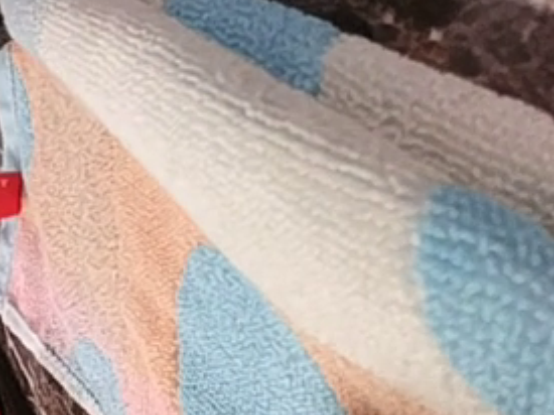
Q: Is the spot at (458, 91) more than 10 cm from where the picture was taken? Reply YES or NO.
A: NO
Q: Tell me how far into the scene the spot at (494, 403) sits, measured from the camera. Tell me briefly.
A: 6.7 cm or so.
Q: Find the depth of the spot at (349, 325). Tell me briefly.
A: Looks like 8.2 cm.
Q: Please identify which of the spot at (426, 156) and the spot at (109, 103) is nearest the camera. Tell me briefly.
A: That's the spot at (426, 156).
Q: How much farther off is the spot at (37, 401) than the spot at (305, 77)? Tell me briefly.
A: About 30.1 cm.
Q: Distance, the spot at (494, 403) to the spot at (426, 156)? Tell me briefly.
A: My estimate is 3.0 cm.
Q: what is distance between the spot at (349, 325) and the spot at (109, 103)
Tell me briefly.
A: Straight line: 6.1 cm.
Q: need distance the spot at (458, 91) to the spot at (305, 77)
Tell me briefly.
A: That's roughly 2.4 cm.
